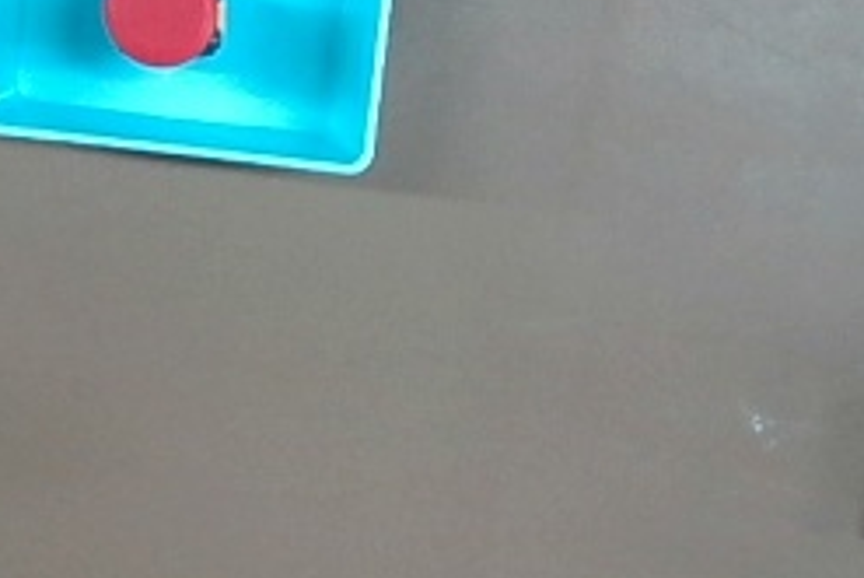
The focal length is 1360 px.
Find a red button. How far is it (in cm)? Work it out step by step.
Position in the image: (166, 5)
Edges: (103, 8), (222, 8)
Apparent size = 222 − 103 = 119 px
True size ≈ 4.0 cm
Distance from the camera = focal length × true size / apparent size = 1360 × 4.0 / 119 = 45.7 cm
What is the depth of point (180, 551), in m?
0.571
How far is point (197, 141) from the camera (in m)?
0.496
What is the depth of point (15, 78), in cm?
52.7
